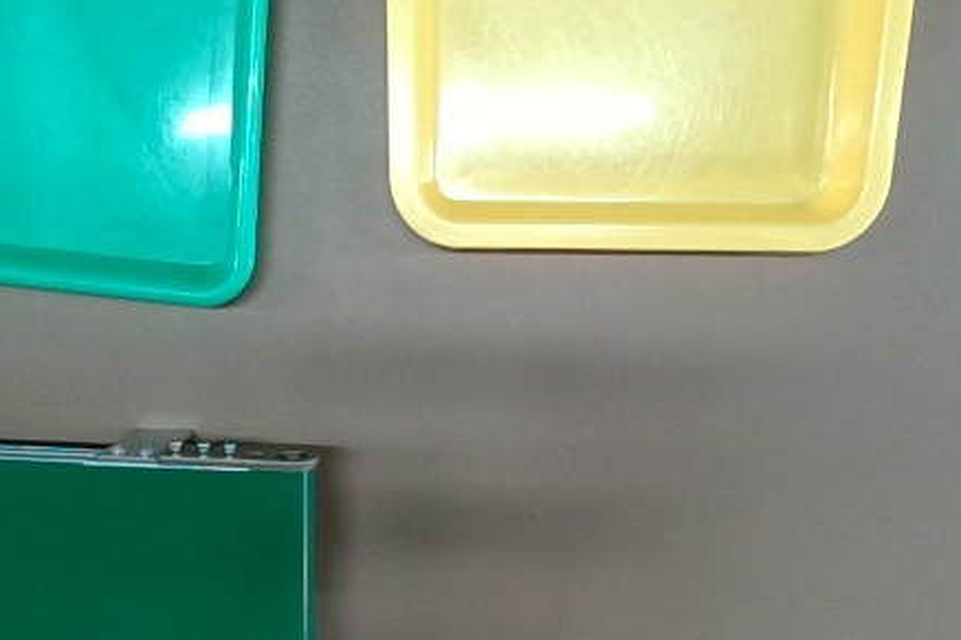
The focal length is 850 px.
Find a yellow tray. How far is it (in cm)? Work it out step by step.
Position in the image: (641, 75)
Edges: (388, 81), (902, 81)
Size in the image = 902 − 388 = 514 px
Real size ≈ 26.6 cm
Distance from the camera = focal length × real size ÷ size in the image = 850 × 26.6 ÷ 514 = 44.0 cm
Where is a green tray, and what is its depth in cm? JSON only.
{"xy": [25, 97], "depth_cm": 46.5}
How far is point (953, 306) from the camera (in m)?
0.488
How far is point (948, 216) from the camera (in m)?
0.476
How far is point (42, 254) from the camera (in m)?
0.478
